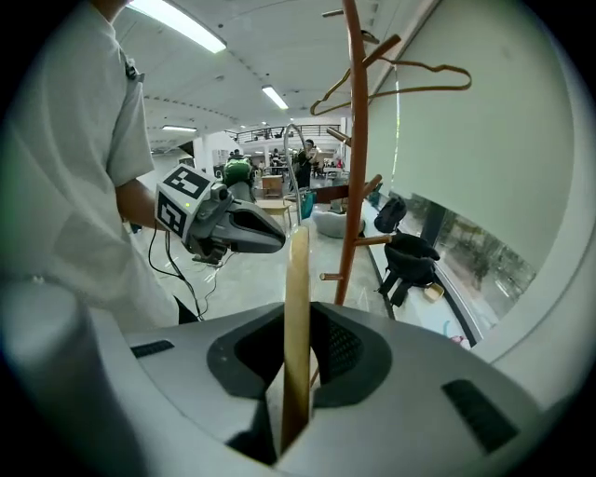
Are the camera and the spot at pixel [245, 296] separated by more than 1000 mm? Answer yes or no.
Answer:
yes
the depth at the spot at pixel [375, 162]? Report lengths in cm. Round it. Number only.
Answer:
219
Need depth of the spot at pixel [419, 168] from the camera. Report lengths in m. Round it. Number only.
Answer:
0.98
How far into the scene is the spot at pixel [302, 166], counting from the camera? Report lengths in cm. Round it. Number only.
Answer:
294
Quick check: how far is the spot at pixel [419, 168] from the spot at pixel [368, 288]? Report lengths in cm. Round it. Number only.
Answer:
127
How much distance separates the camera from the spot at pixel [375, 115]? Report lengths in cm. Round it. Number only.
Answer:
190
